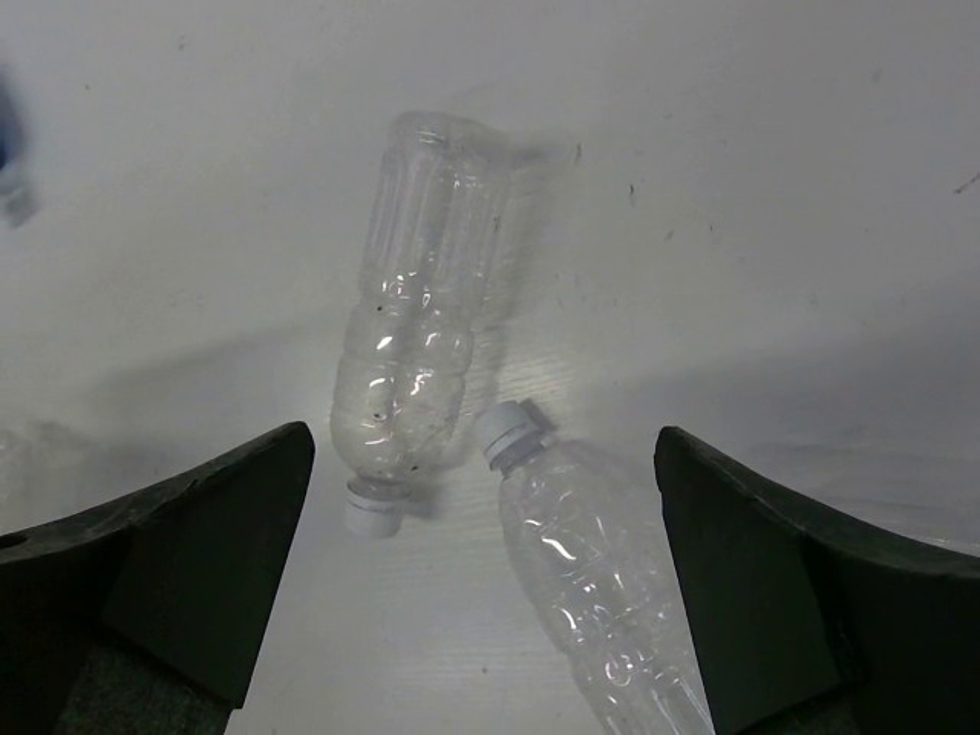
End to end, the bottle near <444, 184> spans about 22.1 cm.
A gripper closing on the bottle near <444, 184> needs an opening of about 6.4 cm.
